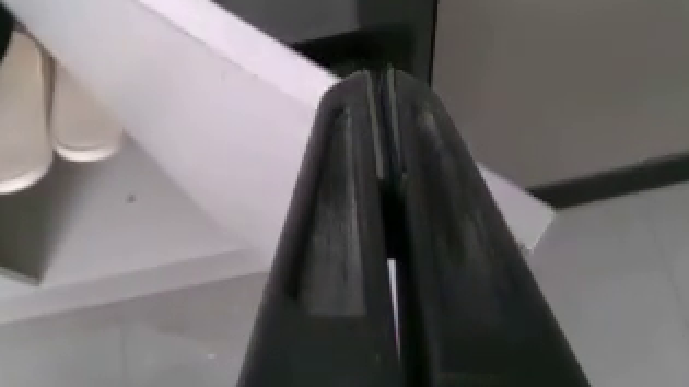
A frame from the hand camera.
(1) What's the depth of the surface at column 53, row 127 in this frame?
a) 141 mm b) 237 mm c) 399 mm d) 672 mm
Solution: d) 672 mm
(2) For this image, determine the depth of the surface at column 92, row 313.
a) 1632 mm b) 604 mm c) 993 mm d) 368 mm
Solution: c) 993 mm
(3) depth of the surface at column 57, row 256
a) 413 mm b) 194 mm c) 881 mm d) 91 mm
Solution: c) 881 mm
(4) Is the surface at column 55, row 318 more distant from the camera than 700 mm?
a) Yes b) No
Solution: a) Yes
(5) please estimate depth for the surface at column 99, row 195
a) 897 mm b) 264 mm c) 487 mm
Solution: a) 897 mm
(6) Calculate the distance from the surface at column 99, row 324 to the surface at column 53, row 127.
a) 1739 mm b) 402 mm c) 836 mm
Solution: b) 402 mm
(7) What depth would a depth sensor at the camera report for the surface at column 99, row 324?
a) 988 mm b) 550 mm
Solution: a) 988 mm
